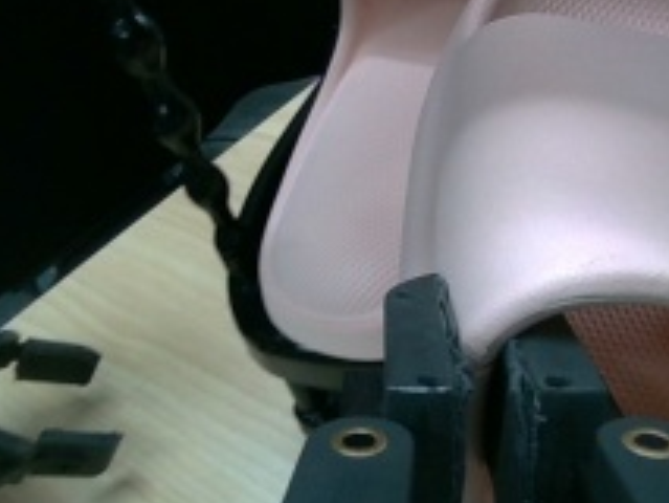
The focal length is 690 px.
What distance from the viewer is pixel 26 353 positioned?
382 mm

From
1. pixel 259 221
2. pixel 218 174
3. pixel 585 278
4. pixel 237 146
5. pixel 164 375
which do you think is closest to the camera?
pixel 585 278

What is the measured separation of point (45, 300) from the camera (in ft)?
1.66

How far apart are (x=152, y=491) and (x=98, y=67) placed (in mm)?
1183

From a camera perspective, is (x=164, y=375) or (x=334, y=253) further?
(x=164, y=375)

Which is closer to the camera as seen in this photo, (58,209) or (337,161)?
(337,161)

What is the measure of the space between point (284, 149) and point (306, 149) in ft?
0.18

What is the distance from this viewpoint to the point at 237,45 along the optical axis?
154.1 cm

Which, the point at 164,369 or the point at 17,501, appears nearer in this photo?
the point at 17,501

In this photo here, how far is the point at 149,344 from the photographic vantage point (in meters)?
0.43

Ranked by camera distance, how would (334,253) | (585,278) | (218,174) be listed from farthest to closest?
(218,174), (334,253), (585,278)

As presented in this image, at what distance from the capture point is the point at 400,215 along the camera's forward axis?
0.695 feet

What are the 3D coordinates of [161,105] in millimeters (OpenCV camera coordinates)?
(-57, -49, 239)

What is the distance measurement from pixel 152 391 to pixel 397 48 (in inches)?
9.75

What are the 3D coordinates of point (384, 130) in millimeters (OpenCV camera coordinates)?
(18, -41, 234)

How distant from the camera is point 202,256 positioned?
0.49 meters

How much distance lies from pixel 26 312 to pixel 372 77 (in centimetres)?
35.0

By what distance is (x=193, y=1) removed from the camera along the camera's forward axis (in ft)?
4.73

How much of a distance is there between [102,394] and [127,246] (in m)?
0.14

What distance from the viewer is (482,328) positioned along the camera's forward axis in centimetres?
8.5

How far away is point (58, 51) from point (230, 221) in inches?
46.98

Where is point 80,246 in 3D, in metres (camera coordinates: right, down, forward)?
(-0.529, -0.008, 1.500)

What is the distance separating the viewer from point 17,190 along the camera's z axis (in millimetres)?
1392
